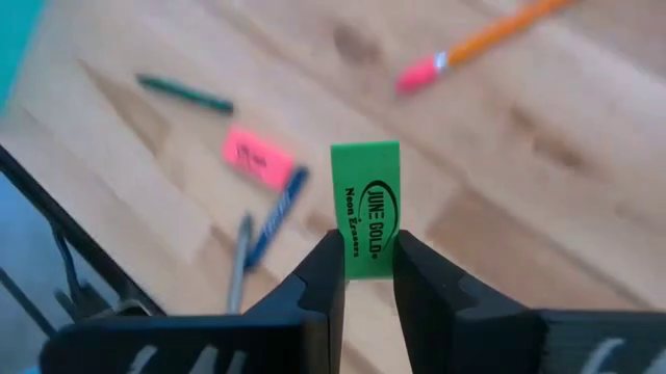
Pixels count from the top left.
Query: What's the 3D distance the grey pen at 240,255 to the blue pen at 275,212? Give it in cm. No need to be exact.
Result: 4 cm
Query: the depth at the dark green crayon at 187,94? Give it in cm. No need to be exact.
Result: 24 cm
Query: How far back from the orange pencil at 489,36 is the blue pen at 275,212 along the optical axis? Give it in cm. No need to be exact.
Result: 5 cm
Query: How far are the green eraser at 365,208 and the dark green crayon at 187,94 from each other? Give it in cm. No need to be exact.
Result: 20 cm
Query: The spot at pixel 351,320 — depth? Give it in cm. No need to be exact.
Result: 22 cm
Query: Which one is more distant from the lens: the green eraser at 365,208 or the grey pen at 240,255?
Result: The grey pen
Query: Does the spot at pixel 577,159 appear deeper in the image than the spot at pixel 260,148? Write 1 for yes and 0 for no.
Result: 0
